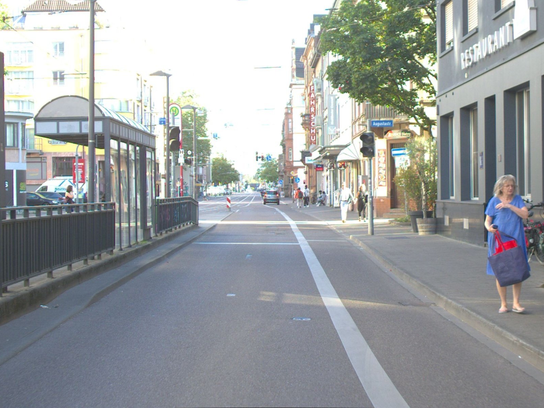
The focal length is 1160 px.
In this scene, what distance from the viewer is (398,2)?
146 feet

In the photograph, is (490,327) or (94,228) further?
(94,228)

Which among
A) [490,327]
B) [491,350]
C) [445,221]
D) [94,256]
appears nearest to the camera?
[491,350]

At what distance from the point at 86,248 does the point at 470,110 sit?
49.4ft

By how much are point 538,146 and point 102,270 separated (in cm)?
1006

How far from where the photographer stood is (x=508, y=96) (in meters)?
24.9

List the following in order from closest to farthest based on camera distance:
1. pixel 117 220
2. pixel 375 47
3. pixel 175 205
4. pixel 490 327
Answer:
pixel 490 327 → pixel 117 220 → pixel 175 205 → pixel 375 47

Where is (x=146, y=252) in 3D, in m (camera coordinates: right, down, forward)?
(-2.49, 0.95, 23.11)

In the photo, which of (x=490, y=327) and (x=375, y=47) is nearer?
(x=490, y=327)

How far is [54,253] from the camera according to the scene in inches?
578

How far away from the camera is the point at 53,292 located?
46.4ft

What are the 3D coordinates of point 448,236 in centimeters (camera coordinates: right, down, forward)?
(458, 83, 3028)

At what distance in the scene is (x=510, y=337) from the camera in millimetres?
12168

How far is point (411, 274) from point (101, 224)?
5751 millimetres

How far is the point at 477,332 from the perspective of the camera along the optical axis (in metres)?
12.9

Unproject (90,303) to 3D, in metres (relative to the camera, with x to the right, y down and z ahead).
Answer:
(-2.31, 1.25, 14.78)

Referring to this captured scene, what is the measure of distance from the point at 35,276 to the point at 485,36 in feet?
54.6

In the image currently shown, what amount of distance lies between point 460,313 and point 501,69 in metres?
11.9

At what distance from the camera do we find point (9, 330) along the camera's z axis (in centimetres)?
1176

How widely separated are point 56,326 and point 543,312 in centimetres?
554

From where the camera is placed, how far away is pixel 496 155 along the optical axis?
2632 centimetres

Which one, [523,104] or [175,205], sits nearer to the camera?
[523,104]

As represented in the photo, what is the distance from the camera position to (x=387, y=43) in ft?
139
